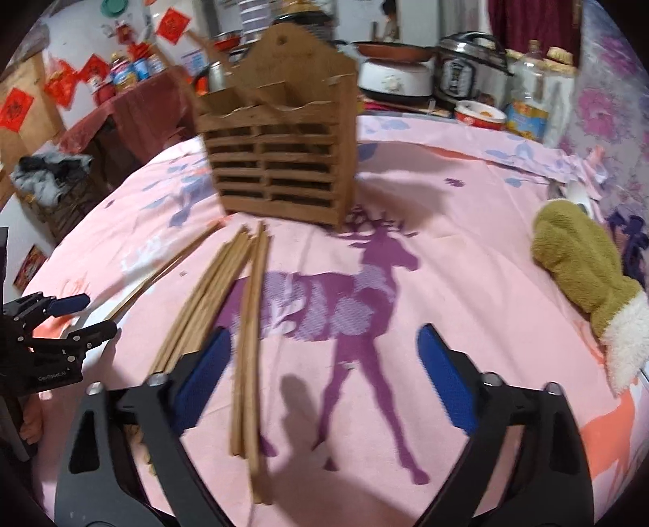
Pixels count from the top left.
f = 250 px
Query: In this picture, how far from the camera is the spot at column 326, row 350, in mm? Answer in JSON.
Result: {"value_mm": 148}
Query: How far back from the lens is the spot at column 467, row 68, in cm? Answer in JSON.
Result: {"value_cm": 44.8}
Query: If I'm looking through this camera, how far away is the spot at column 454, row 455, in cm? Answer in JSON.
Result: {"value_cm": 9.3}
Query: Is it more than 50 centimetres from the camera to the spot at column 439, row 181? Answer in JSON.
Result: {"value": false}
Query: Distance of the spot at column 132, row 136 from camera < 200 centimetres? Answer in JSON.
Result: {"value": true}
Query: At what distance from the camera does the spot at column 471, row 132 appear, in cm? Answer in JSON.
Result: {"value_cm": 38.9}
